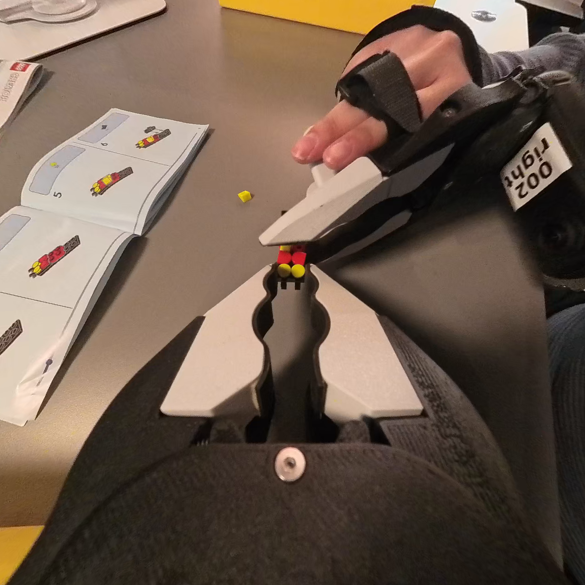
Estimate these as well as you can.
### Tell me how far into the scene point 390,107 sits, measured from the camera.
0.119m

### Quick one: depth of point 516,58?
0.182m

### how far between point 177,229 and point 192,162
0.076m

### How long would a straight line from point 266,431 to point 532,113 be?
0.217m

